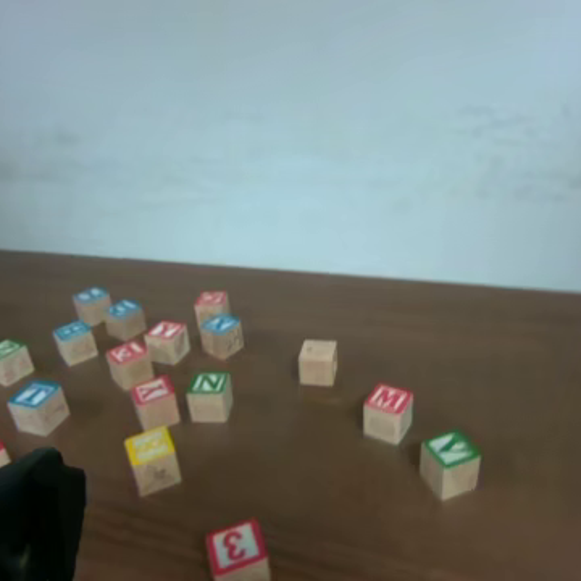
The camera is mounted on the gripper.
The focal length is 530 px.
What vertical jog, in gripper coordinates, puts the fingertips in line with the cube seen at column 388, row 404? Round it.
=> You'd move 18 centimetres down.
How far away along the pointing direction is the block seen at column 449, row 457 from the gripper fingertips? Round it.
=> Something like 20 centimetres.
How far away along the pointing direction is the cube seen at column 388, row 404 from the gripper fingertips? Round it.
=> Something like 26 centimetres.
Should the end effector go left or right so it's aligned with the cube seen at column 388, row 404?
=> The cube seen at column 388, row 404? right.
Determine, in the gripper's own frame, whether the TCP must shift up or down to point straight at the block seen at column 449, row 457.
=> It's down in the gripper's frame.
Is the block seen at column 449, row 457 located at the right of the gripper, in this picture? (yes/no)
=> Yes.
